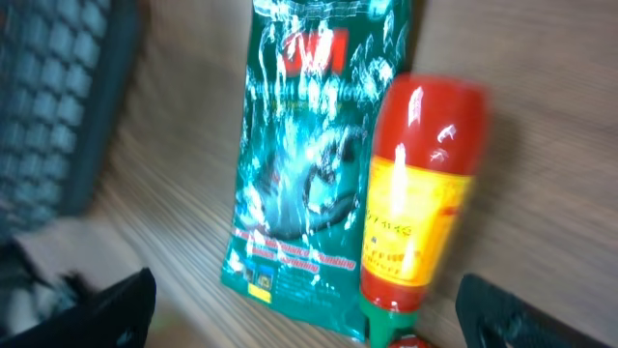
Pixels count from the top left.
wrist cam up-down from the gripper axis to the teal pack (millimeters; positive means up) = 61
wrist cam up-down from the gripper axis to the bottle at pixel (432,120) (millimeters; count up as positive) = 27
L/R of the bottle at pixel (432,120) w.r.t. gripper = right
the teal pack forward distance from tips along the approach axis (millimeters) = 192
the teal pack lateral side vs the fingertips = right
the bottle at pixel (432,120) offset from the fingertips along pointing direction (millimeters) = 94
